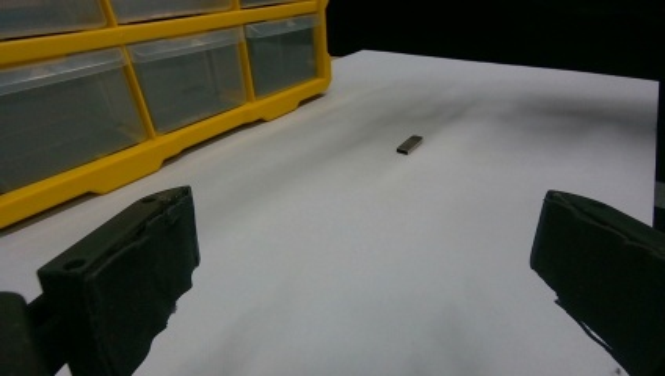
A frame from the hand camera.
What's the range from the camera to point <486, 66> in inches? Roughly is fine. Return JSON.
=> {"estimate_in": 23}
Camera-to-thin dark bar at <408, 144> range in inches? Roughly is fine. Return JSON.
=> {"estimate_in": 13}
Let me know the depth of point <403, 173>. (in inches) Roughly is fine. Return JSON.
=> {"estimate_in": 11}
